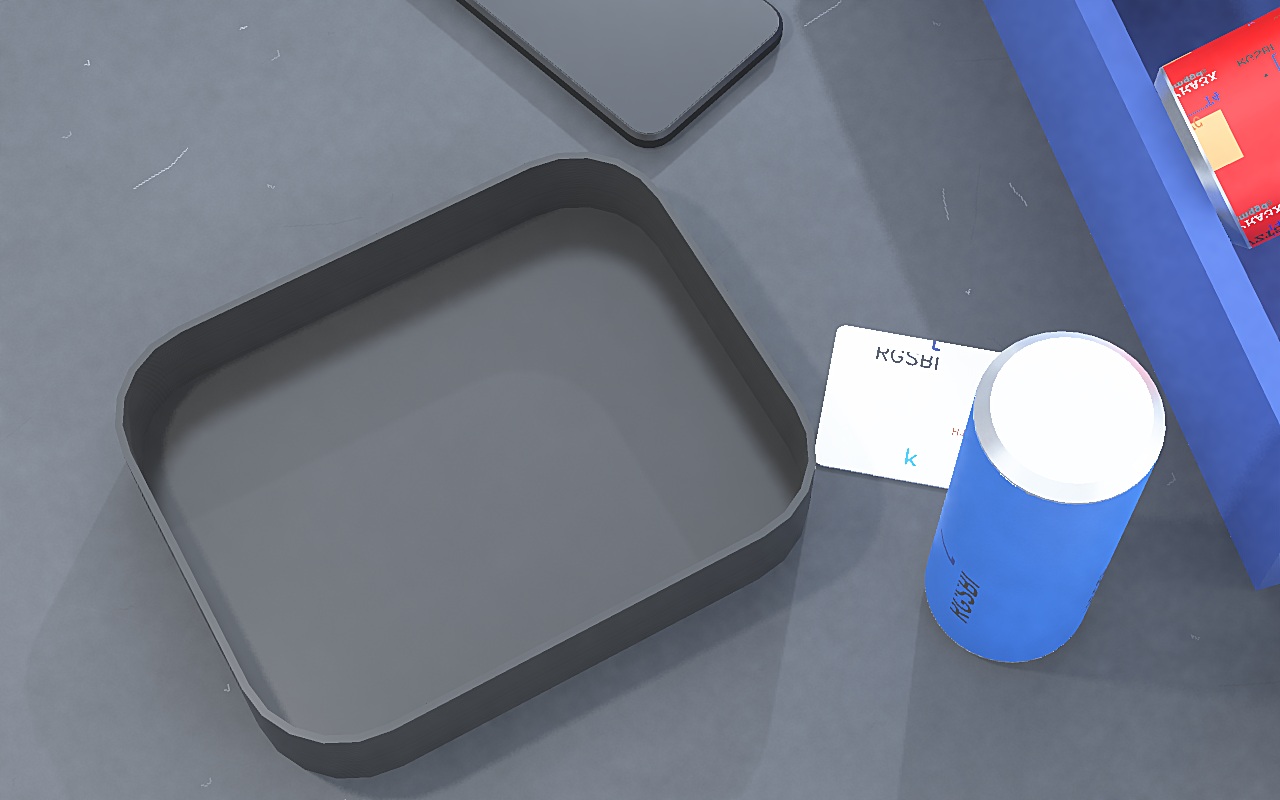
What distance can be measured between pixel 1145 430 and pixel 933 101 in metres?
0.241

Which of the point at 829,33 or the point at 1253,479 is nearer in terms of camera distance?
the point at 1253,479

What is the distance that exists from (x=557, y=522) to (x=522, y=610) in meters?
0.033

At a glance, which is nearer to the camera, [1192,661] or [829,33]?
[1192,661]

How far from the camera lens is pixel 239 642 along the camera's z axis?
75.5cm

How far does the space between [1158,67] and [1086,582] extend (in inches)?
9.44

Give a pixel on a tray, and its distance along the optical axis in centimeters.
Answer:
(465, 460), 78.4 centimeters

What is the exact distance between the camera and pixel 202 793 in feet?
2.414

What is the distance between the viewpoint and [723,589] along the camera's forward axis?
2.488ft

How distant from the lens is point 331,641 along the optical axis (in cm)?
75.5

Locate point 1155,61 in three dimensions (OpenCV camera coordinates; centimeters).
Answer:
(18.8, -12.4, 85.5)

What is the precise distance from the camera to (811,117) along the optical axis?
848 millimetres

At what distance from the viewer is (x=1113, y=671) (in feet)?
2.472

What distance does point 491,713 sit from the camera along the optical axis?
29.20 inches

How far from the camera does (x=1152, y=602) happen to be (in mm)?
764

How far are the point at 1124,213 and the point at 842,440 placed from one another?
12.2 centimetres

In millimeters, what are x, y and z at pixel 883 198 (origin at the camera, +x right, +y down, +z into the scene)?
(87, -72, 833)

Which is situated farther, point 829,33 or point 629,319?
point 829,33
